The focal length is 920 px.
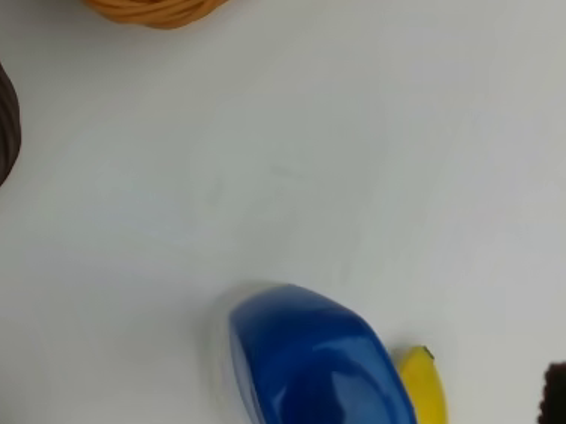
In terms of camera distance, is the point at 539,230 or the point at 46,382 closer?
the point at 46,382

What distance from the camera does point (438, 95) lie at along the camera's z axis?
0.40 metres

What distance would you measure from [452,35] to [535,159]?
6.4 cm

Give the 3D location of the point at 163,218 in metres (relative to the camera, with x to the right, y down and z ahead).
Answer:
(-0.048, 0.003, 0.369)

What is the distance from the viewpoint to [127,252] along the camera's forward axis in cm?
36.5

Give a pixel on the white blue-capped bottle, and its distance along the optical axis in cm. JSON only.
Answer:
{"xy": [325, 399], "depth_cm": 21.8}

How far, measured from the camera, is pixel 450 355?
38.0 cm

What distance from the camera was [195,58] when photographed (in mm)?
383

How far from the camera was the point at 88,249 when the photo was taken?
0.36 meters

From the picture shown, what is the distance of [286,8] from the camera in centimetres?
39.3

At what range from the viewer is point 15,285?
13.98 inches

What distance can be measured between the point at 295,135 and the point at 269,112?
0.01m

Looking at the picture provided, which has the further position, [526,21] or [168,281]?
[526,21]

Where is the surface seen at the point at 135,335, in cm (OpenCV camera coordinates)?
(-5.8, 4.8, 36.0)

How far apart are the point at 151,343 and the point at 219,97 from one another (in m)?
0.10

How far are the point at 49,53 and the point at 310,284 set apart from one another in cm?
14.3

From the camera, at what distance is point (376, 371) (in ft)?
0.73
